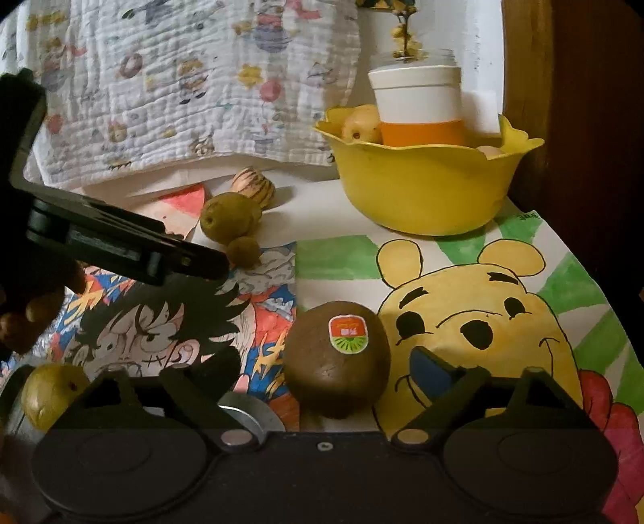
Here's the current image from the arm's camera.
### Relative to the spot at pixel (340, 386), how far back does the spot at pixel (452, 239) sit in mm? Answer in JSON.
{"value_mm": 134}

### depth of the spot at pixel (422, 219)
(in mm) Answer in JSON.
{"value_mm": 240}

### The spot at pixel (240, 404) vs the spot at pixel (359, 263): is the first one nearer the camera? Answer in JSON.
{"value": true}

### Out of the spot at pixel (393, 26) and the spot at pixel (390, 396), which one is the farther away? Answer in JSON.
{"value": "spot at pixel (393, 26)"}

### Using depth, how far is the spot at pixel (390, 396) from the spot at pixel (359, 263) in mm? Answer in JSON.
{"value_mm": 125}

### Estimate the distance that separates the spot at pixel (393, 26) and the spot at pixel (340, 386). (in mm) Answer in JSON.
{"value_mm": 384}

